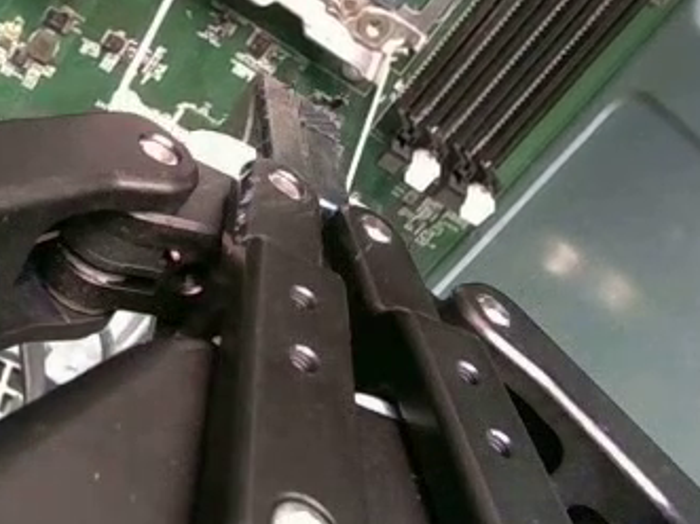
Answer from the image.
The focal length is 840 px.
The actual distance between the point at (322, 55) and the point at (409, 214) is close to 6 cm.
The z-distance from the camera to the point at (322, 55) is 23 cm.
In the real scene, the point at (639, 478) and the point at (472, 212) are separated by 14 cm, point to point.
The straight-line distance between the point at (550, 364) and the point at (366, 235) is 3 cm.
The point at (366, 235) sits 13 cm from the camera.
From where the picture was taken, the point at (409, 214) is about 27 cm away.
